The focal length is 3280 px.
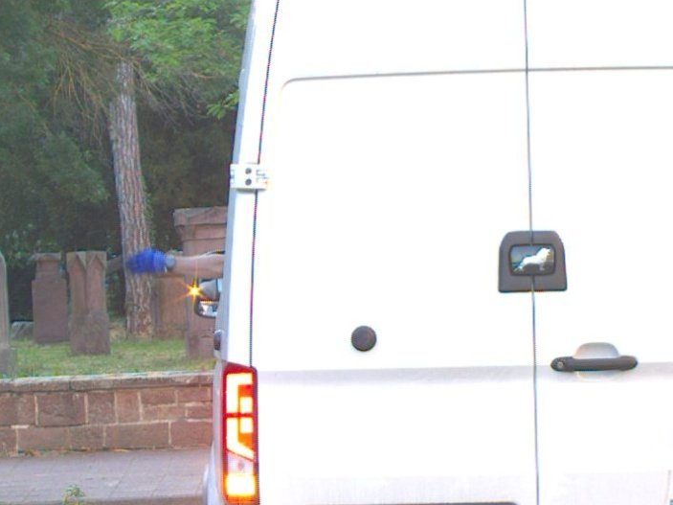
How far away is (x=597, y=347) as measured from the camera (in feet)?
31.7

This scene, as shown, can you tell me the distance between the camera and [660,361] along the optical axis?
31.9ft

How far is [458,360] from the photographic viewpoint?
9722mm

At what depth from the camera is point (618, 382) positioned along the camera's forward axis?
971 centimetres

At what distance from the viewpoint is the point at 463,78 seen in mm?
9746

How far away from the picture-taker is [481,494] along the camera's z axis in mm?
9727
